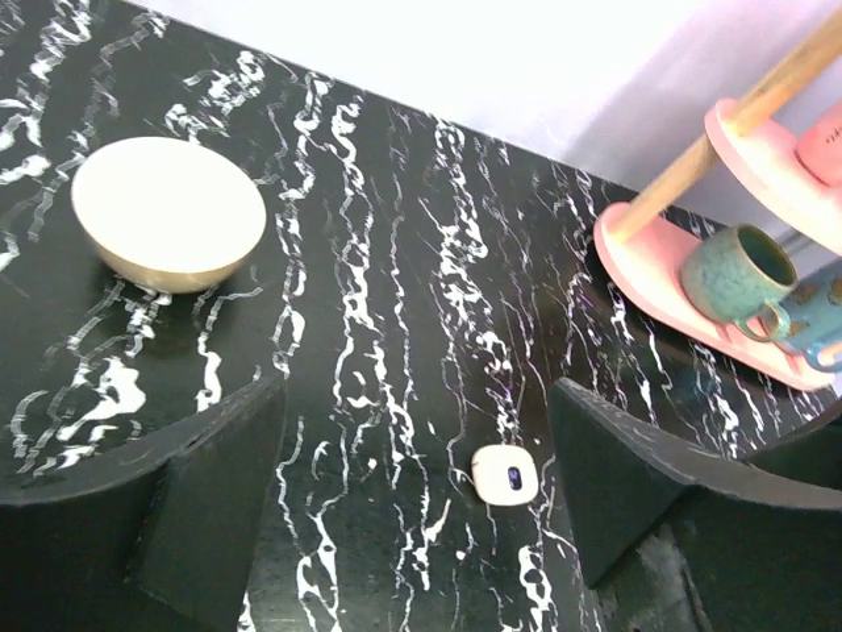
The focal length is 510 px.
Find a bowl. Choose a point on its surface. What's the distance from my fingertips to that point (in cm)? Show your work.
Where the fingertips would meet: pixel (416, 387), depth ≈ 14.9 cm
Bowl: pixel (171, 213), depth ≈ 35.5 cm
Forward = object depth - fingertip depth = 35.5 - 14.9 = 20.6 cm
Right of the fingertips ≈ -17.3 cm
Down from the fingertips ≈ -9.4 cm
Straight-line distance = √(forward² + right² + down²) = √(20.6² + (-17.3)² + (-9.4)²) = 28.5 cm
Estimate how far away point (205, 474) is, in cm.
9.5
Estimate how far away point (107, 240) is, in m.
0.31
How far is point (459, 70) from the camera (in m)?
0.59
